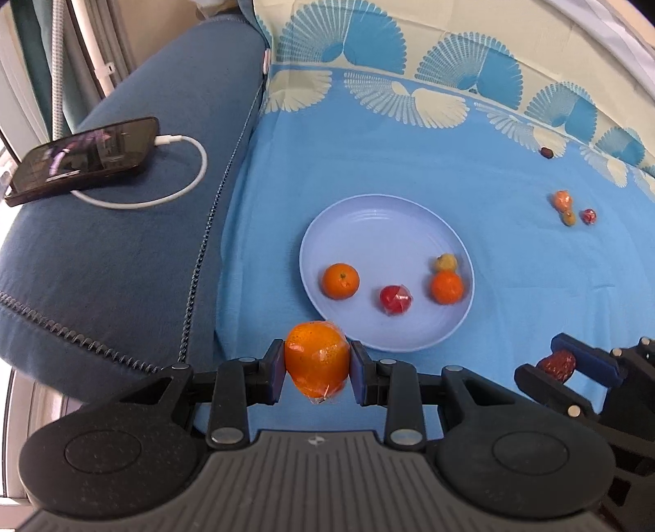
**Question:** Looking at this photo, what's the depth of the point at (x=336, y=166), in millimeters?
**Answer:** 432

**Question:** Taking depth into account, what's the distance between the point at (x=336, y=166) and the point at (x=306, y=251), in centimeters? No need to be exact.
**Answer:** 17

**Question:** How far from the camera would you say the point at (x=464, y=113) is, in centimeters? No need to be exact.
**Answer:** 53

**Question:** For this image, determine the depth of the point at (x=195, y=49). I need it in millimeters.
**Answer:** 346

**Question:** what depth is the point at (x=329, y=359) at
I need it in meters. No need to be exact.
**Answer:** 0.13

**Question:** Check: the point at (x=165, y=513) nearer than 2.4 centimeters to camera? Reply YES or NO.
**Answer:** NO.

